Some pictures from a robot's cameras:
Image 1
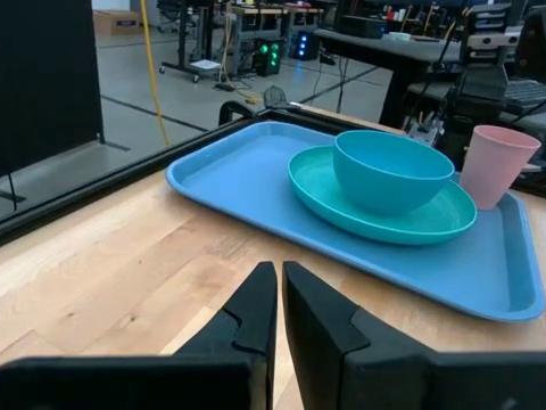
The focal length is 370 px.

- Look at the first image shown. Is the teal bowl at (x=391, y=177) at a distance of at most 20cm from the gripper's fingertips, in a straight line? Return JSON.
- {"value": false}
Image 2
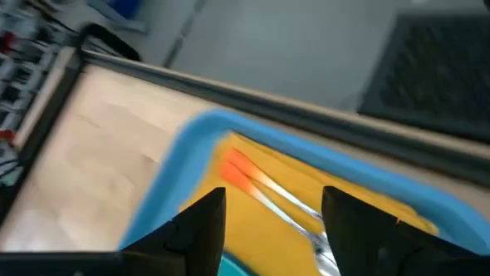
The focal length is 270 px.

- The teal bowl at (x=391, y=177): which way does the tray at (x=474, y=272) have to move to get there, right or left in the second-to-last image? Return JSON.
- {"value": "left"}
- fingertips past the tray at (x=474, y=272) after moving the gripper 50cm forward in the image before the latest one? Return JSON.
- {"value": true}
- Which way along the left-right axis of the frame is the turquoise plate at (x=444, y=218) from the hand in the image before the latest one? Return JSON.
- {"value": "right"}
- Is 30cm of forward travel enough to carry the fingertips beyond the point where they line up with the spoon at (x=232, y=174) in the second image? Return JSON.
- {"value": true}
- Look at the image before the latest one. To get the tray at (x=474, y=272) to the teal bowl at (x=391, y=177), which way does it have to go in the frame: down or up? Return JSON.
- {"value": "up"}
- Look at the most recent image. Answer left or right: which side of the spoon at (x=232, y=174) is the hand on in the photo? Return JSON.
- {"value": "right"}
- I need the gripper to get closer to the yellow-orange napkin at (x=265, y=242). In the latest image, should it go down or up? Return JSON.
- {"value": "down"}
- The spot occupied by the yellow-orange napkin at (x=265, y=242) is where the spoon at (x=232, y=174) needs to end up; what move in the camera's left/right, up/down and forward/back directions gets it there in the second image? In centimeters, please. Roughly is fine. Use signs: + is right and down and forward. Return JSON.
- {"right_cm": 3, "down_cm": 6, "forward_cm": -4}
